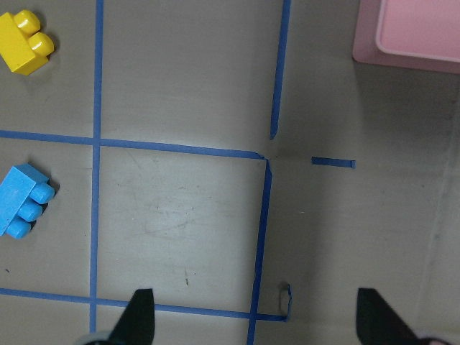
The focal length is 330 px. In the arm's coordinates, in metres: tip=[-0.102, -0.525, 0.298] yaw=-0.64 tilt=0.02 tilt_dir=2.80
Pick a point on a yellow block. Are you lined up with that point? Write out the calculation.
Yellow block: pixel (24, 50)
Going straight down, the gripper lands at: (246, 188)
Gap right in the picture ≈ -0.272 m
Gap up in the picture ≈ 0.186 m
Picture right, in the arm's axes = (cos(yaw), sin(yaw)) = (cos(-0.64), sin(-0.64)) = (0.802, -0.597)
Picture up, in the arm's axes = (-sin(yaw), cos(yaw)) = (0.597, 0.802)
Move = gap right · picture right + gap up · picture up = -0.272 · (0.802, -0.597) + 0.186 · (0.597, 0.802) = (-0.107, 0.312) m
New position = tip + move = (-0.102, -0.525) + (-0.107, 0.312) = (-0.209, -0.213) m
Length of the move = √((-0.107)² + 0.312²) = 0.330 m
Lined up (within 0.02 m)? 0.330 ≥ 0.02, so no
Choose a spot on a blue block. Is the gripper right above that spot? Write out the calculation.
Blue block: pixel (26, 190)
Going straight down, the gripper lands at: (246, 188)
Gap right in the picture ≈ -0.292 m
Gap up in the picture ≈ 0.009 m
Picture right, in the arm's axes = (cos(yaw), sin(yaw)) = (cos(-0.64), sin(-0.64)) = (0.802, -0.597)
Picture up, in the arm's axes = (-sin(yaw), cos(yaw)) = (0.597, 0.802)
Move = gap right · picture right + gap up · picture up = -0.292 · (0.802, -0.597) + 0.009 · (0.597, 0.802) = (-0.229, 0.182) m
New position = tip + move = (-0.102, -0.525) + (-0.229, 0.182) = (-0.331, -0.343) m
Length of the move = √((-0.229)² + 0.182²) = 0.293 m
Lined up (within 0.02 m)? 0.293 ≥ 0.02, so no
